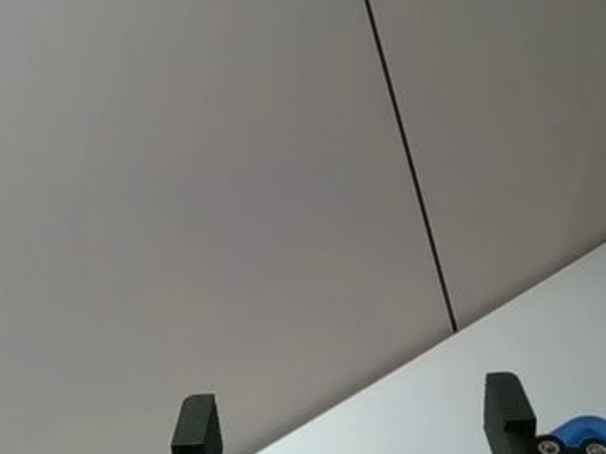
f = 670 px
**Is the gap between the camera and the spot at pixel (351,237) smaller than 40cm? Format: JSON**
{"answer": false}

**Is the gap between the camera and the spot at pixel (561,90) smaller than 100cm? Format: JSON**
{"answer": true}

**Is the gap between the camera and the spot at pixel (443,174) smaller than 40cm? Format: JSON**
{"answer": false}

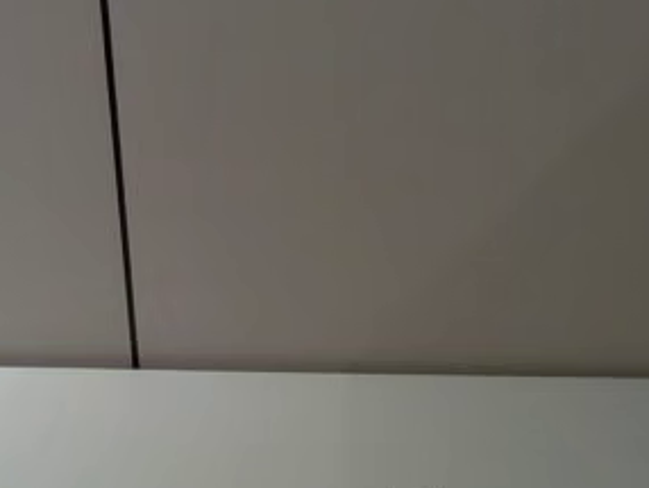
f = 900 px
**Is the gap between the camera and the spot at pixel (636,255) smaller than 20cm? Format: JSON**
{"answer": false}

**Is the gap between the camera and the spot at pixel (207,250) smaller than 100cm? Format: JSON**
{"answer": true}

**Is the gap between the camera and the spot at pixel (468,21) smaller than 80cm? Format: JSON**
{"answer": true}

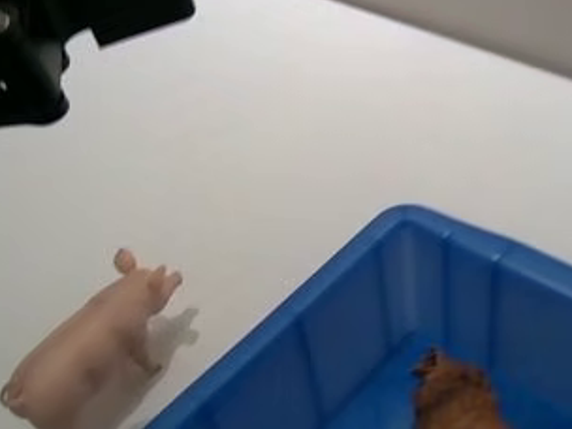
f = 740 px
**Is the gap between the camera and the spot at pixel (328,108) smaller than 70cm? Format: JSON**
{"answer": true}

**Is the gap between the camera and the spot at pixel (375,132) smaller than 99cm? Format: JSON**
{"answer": true}

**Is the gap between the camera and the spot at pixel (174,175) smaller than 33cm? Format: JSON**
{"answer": false}

